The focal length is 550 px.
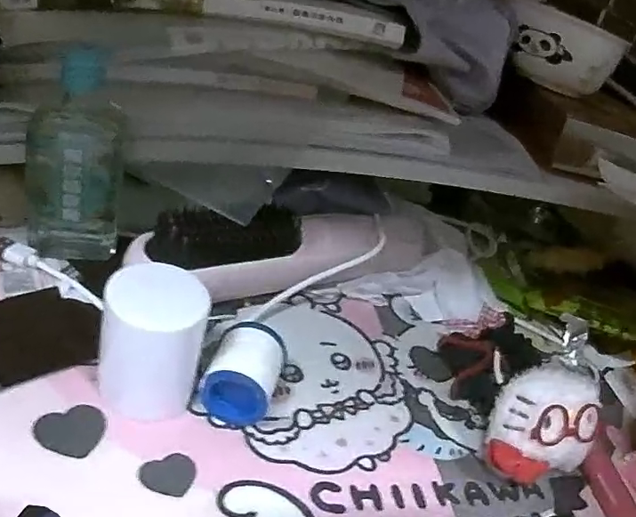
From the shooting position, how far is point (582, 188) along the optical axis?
0.366 metres

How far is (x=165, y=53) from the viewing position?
0.908ft

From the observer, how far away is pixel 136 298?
190mm

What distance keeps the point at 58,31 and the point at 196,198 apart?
0.146 metres

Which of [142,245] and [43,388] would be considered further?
[142,245]

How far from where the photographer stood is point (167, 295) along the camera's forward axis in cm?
19.6

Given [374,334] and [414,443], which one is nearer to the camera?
[414,443]

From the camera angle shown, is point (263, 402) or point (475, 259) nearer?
point (263, 402)

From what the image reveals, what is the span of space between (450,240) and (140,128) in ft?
0.732

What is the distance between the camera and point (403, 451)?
237 mm

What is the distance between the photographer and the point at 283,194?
328 millimetres

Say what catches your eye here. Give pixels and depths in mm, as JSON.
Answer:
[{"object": "small blue-capped bottle", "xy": [240, 375], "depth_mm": 207}, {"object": "white cylinder", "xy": [156, 340], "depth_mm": 184}]

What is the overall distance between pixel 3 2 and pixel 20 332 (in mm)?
230

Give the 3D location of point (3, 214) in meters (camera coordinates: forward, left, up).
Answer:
(0.270, 0.174, 0.031)

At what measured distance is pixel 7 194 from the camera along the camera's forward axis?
272 mm

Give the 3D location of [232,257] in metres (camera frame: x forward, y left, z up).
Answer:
(0.266, 0.042, 0.001)

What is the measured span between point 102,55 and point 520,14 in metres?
0.299

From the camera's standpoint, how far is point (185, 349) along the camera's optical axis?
7.65 inches
